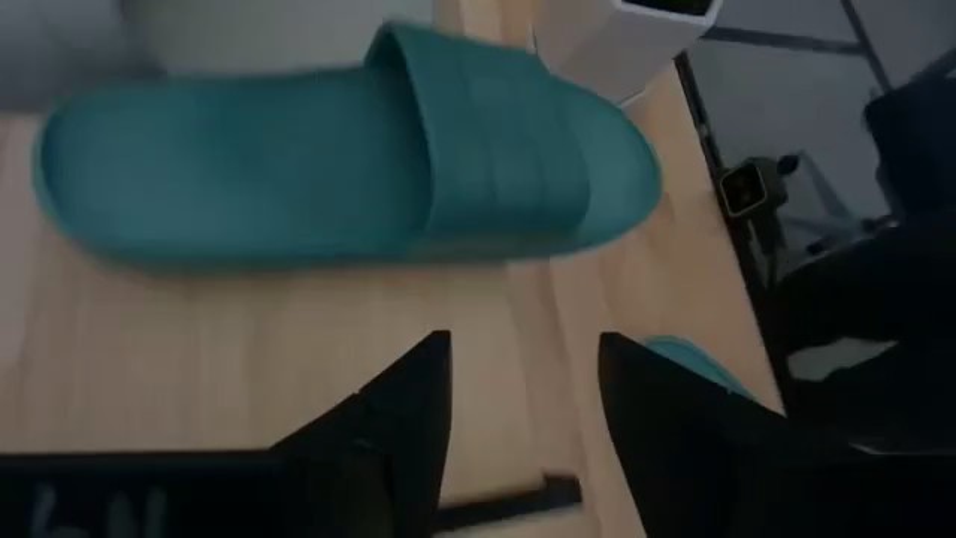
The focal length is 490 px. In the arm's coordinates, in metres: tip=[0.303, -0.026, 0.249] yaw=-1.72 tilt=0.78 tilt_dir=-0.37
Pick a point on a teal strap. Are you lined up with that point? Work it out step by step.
Teal strap: pixel (510, 174)
Spot straight below the gripper: (450, 418)
Offset right in the image ≈ 0.012 m
Offset up in the image ≈ 0.088 m
Image right, in the arm's axes = (cos(yaw), sin(yaw)) = (cos(-1.72), sin(-1.72)) = (-0.149, -0.989)
Image up, in the arm's axes = (-sin(yaw), cos(yaw)) = (0.989, -0.149)
Move = offset right × image right + offset up × image up = 0.012 × (-0.149, -0.989) + 0.088 × (0.989, -0.149) = (0.085, -0.025) m
Goal = tip + move = (0.303, -0.026) + (0.085, -0.025) = (0.388, -0.051) m
Length of the move = √(0.085² + (-0.025)²) = 0.089 m
Lined up (within 0.02 m)? 0.089 ≥ 0.02, so no
